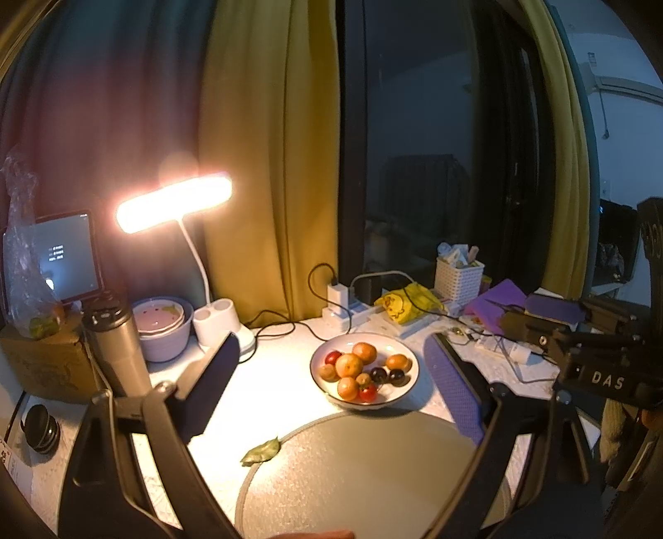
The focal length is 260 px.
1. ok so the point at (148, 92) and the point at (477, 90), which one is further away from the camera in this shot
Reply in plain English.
I'd go with the point at (477, 90).
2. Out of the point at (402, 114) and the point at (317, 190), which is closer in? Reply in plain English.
I'd say the point at (317, 190).
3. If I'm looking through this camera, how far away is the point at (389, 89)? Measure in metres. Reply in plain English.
Its depth is about 0.530 m.
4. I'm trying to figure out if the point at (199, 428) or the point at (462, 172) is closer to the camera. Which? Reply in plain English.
The point at (199, 428), by the look of it.
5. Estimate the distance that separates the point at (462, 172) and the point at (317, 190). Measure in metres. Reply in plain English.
I'd say 0.643 m.
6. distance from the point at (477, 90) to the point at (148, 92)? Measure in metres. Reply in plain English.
It's about 1.107 m.
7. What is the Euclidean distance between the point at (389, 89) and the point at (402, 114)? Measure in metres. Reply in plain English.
Looks like 0.079 m.
